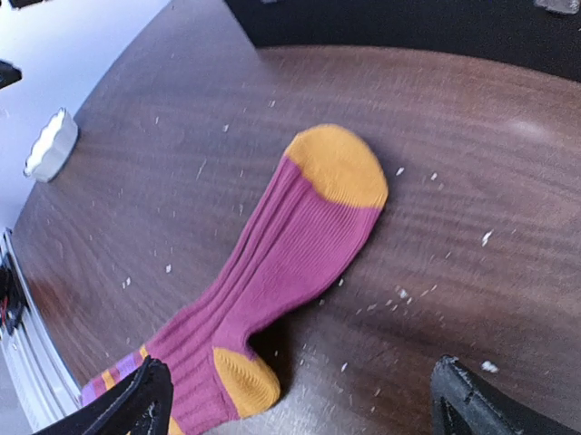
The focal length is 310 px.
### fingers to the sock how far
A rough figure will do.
Close to 4 inches.

